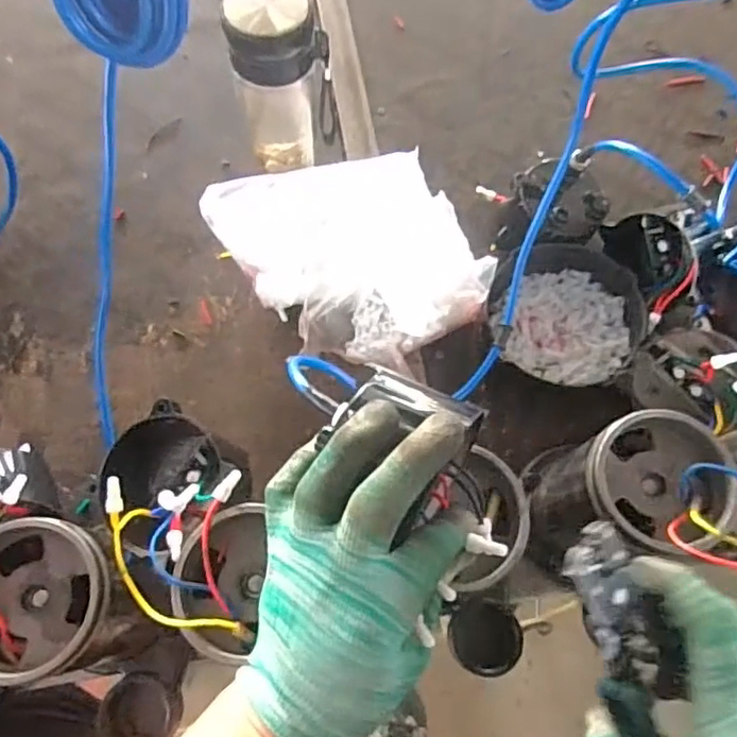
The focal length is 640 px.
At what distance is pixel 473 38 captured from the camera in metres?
0.750

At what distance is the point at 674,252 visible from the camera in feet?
1.943

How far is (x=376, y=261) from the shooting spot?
0.604m

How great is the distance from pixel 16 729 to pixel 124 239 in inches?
17.36

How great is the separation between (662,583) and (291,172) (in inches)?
18.44

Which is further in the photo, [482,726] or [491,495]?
[482,726]

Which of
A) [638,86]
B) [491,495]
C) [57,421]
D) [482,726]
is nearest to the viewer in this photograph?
[491,495]

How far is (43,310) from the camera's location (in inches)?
24.26

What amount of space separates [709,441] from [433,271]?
0.284m

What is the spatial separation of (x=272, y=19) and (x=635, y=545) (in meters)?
0.447

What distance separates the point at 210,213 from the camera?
0.600 metres

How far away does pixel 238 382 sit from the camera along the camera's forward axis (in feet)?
2.008

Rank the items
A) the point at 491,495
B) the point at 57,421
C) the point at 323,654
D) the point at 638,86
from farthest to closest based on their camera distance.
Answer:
1. the point at 638,86
2. the point at 57,421
3. the point at 491,495
4. the point at 323,654

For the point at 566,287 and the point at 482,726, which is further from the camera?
the point at 482,726

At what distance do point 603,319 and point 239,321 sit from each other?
0.352 meters

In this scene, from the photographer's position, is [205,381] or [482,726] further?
[482,726]

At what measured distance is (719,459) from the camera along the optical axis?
0.403 meters

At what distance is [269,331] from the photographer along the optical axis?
621mm

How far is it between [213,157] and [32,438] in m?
0.339

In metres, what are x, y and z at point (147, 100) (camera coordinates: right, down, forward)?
(-0.241, -0.292, 0.693)

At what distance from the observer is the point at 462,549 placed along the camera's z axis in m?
0.321

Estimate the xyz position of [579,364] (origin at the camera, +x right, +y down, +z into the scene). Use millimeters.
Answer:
(197, -3, 595)

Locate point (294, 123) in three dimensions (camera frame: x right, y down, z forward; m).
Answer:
(-0.067, -0.221, 0.575)
